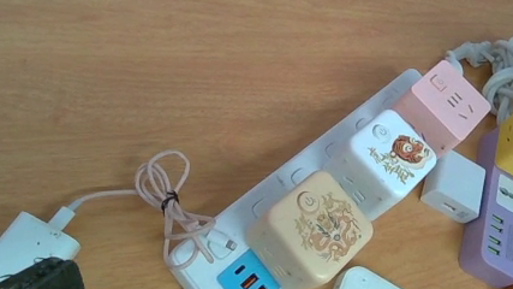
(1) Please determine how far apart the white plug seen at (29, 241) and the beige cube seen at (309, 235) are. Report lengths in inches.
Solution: 6.8 in
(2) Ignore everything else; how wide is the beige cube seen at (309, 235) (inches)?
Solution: 2.8 in
